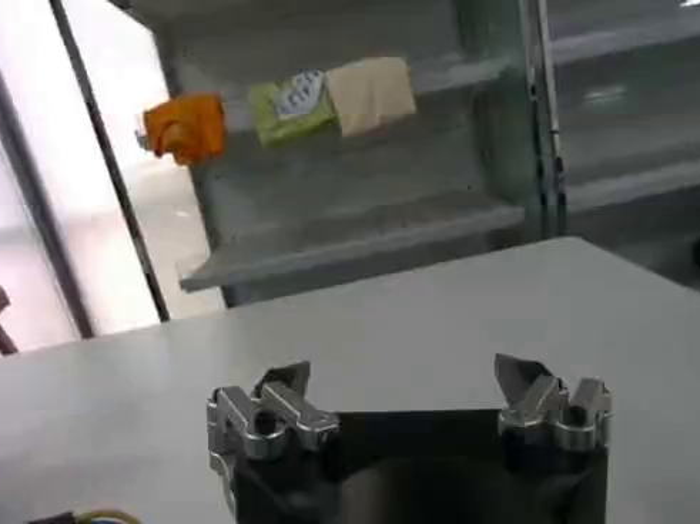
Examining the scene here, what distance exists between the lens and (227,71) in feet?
4.968

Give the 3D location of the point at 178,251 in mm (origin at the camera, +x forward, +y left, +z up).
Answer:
(1860, 645, 39)

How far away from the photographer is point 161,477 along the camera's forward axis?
343 millimetres

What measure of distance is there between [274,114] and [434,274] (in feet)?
2.235

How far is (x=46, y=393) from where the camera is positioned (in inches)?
21.68

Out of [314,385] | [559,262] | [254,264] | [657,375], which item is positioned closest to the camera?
[657,375]

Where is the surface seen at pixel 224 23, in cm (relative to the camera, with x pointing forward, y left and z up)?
(146.8, 37.4, 71.8)

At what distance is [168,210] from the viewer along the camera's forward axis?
182.4 centimetres

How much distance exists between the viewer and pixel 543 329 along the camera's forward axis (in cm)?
41.7

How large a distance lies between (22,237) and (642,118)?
7.475 feet

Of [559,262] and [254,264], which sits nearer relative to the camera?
[559,262]

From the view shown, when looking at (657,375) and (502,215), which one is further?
(502,215)

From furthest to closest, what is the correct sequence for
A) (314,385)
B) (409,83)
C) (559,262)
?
(409,83)
(559,262)
(314,385)

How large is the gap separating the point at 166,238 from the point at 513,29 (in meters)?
1.411

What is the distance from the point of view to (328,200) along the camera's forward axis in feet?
5.117

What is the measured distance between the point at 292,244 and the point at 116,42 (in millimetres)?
999

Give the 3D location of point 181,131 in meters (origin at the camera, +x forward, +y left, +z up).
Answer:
(1.146, 0.390, 0.304)

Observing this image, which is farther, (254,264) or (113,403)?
(254,264)

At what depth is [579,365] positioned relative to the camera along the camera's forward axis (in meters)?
0.349

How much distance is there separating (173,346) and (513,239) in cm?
117.6

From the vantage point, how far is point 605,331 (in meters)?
0.387

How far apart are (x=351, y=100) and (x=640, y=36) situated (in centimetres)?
72.0

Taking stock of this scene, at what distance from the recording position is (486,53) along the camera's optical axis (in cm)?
126.2
